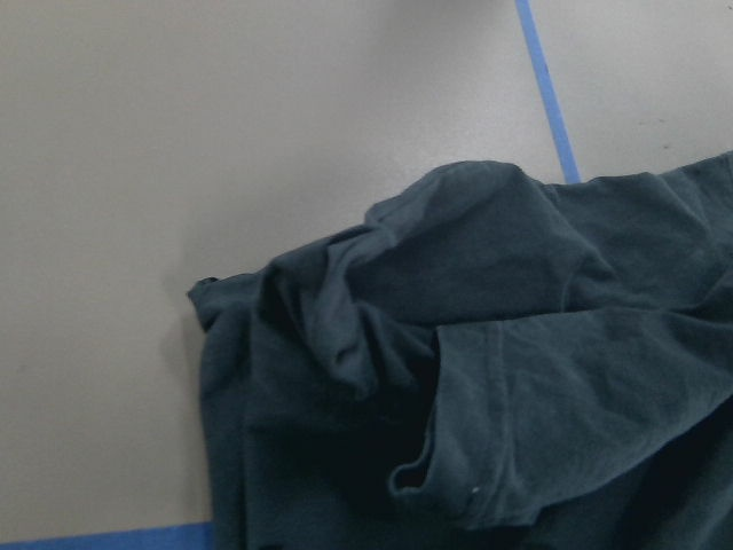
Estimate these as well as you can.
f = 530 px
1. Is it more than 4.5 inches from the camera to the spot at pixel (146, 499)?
yes
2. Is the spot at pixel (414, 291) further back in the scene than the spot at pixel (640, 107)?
no
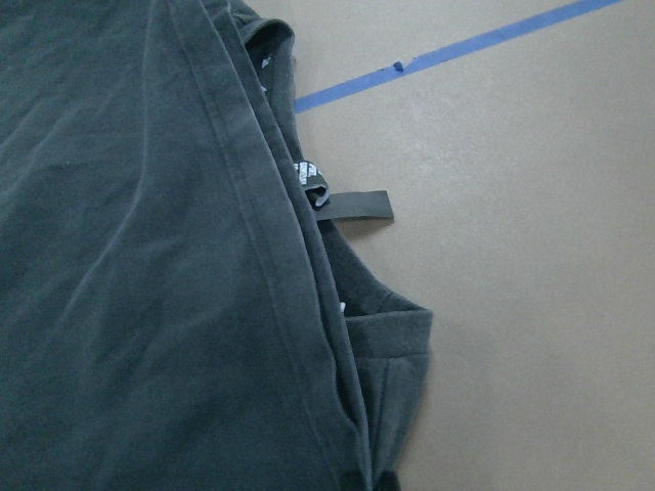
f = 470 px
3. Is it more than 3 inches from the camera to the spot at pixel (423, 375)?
yes
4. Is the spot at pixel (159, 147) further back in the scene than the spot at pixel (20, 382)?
yes
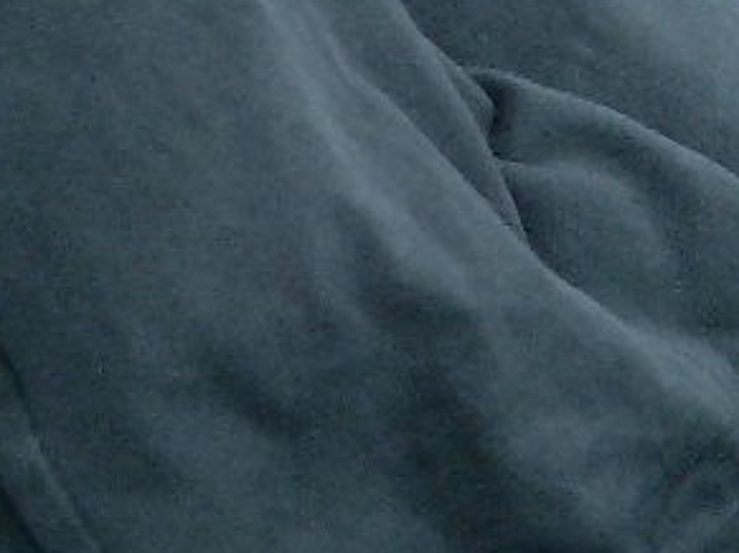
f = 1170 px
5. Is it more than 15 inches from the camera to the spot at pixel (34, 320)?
no
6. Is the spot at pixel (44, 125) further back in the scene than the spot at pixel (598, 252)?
no
